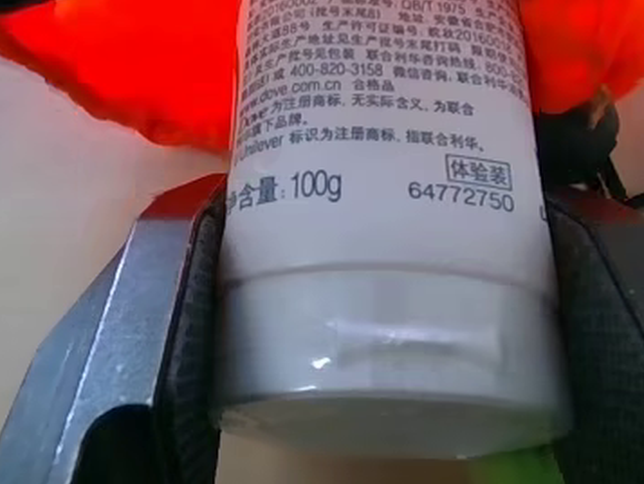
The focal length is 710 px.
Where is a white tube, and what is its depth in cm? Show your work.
Location: (381, 152)
Edge pixels: (229, 173), (539, 186)
Apparent size = √((539 − 229)² + (186 − 173)²) = 310 px
Actual size ≈ 3.6 cm
Distance = focal length × actual size / apparent size = 710 × 3.6 / 310 = 8.2 cm
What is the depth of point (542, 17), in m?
0.09
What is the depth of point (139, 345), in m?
0.06
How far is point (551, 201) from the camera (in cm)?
8.5
